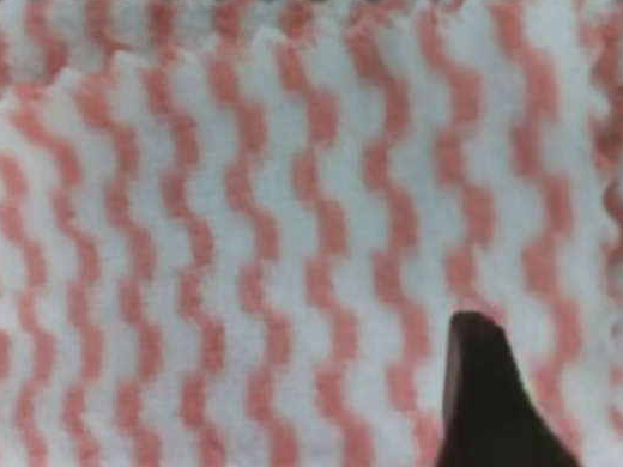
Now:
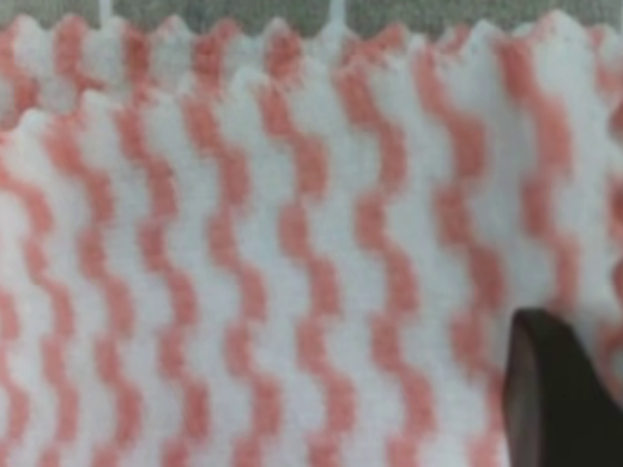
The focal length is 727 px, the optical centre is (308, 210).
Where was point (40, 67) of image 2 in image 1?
[70, 32]
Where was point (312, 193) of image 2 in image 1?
[323, 141]
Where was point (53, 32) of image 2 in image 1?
[82, 0]
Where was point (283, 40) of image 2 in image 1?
[296, 4]
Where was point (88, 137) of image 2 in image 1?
[113, 96]
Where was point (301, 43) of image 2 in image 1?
[313, 6]
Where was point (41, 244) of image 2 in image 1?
[69, 195]
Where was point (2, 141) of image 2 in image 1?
[32, 103]
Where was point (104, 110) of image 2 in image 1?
[132, 70]
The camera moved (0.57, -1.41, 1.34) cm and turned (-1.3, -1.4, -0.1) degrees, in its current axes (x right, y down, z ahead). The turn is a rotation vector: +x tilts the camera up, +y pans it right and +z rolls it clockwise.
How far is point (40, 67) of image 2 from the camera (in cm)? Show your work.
Match in image 1: (70, 32)
Lens distortion: small
Without the rotation = (70, 32) rotated by (1.3, 1.4, 0.1) degrees = (89, 15)
Shift in y = 15 - 67 = -52 px
Pixels from centre = 15 - 210 = -195 px
Depth = (focal length * move down - pixels from centre * move ahead) / shift = (727 * (-1.41) - (-195) * 1.34) / (-52) = (-1025.07 - (-261.3)) / (-52) = -763.77 / (-52) = 14.7 cm
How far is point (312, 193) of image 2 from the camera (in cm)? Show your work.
Match in image 1: (323, 141)
Lens distortion: small
Without the rotation = (323, 141) rotated by (1.3, 1.4, 0.1) degrees = (341, 124)
Shift in y = 124 - 193 = -69 px
Pixels from centre = 124 - 210 = -86 px
Depth = (focal length * move down - pixels from centre * move ahead) / shift = (727 * (-1.41) - (-86) * 1.34) / (-69) = (-1025.07 - (-115.24)) / (-69) = -909.83 / (-69) = 13.2 cm
